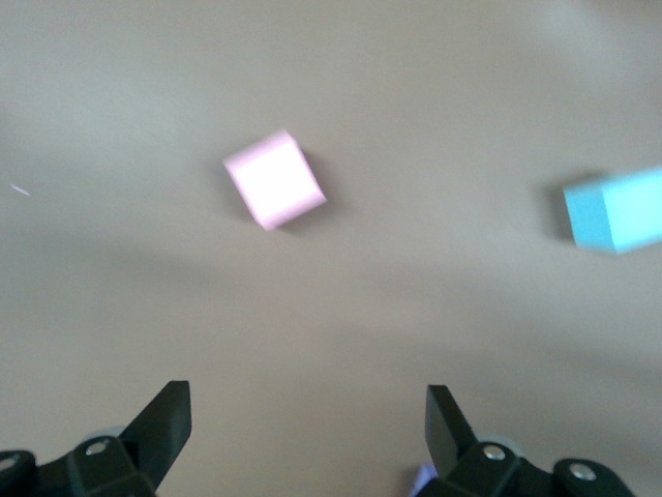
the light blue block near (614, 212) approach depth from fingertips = 0.195m
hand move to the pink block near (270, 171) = left 0.044m, up 0.115m and forward 0.185m
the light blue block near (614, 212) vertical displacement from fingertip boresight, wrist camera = up 0.081m
